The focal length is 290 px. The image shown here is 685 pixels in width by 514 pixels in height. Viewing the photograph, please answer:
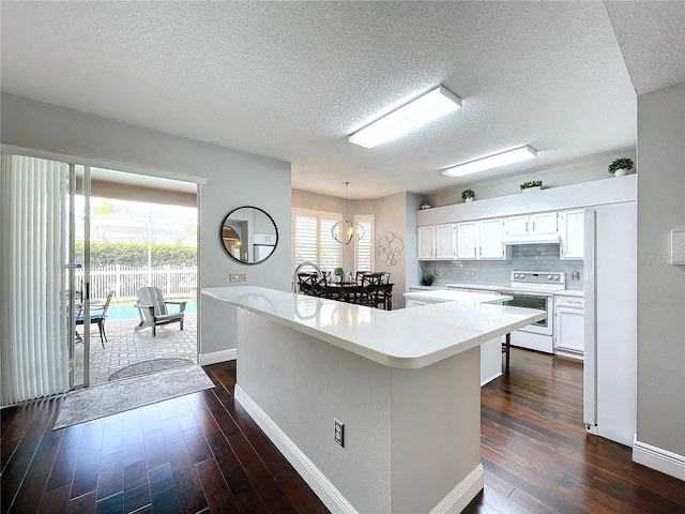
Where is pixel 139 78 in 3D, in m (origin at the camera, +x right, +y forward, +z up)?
(-1.52, 2.19, 1.33)

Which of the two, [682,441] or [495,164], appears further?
[495,164]

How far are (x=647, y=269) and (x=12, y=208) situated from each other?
4728 millimetres

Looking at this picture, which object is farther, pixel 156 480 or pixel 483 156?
pixel 483 156

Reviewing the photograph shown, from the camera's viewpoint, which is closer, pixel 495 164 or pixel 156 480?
pixel 156 480

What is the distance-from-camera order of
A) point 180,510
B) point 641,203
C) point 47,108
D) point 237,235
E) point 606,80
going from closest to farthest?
1. point 180,510
2. point 641,203
3. point 606,80
4. point 47,108
5. point 237,235

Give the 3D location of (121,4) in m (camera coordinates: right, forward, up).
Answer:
(-1.16, 1.54, 1.33)

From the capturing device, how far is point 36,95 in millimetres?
2461

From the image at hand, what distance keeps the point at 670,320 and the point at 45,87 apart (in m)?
4.66

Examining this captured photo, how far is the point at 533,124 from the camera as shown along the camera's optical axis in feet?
9.58

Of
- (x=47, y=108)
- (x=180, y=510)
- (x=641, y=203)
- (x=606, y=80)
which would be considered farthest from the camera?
(x=47, y=108)

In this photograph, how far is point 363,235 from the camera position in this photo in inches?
261

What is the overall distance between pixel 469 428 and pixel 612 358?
1340 millimetres

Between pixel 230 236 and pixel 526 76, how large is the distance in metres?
3.32

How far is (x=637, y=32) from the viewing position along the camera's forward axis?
1379 mm

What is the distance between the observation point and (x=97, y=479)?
5.48 ft

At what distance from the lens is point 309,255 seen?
6031 millimetres

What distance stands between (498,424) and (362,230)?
4809 millimetres

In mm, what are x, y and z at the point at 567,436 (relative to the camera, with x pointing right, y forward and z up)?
(1594, 2070, -1269)

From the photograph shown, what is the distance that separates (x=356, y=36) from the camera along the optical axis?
1.76 m

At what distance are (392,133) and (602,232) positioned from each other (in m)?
1.96

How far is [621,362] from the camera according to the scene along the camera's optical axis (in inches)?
78.4

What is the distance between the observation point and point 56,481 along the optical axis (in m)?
1.65
